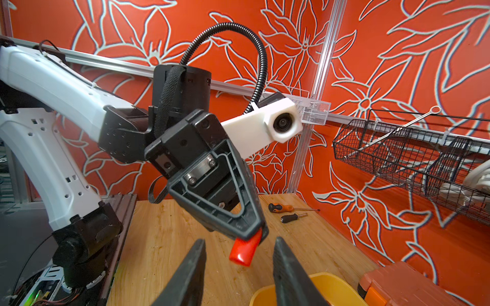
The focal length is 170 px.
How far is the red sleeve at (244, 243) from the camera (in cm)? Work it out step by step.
True span ≈ 1.3 cm
Edge pixels: (235, 239), (256, 248)
Apparent span = √((256 - 235)² + (248 - 239)²) = 23 px
Distance from the camera = focal length × true span / apparent span = 170 × 1.3 / 23 = 9.6 cm
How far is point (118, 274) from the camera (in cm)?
38.0
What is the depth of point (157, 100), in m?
0.212
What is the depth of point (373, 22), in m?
0.617
